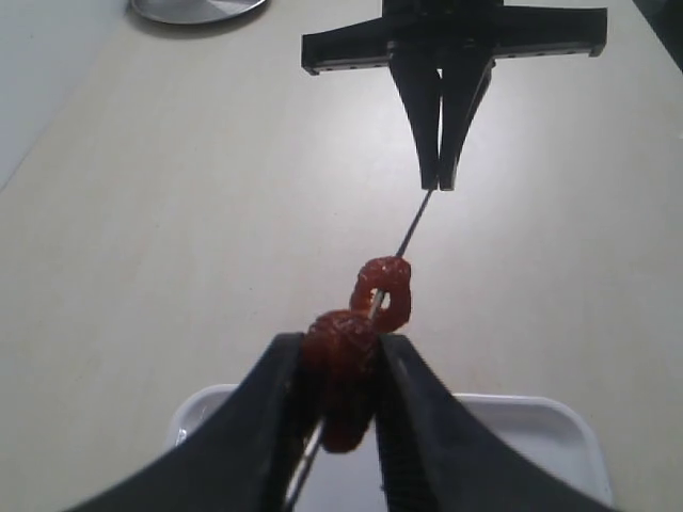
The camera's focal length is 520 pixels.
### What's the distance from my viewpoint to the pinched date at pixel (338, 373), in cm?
10.8

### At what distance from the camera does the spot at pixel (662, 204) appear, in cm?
45.7

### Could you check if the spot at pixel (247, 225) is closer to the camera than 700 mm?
yes

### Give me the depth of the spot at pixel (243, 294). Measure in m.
0.405

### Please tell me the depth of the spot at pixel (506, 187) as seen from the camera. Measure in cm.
47.7

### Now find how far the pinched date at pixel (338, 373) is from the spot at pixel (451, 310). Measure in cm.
29.6

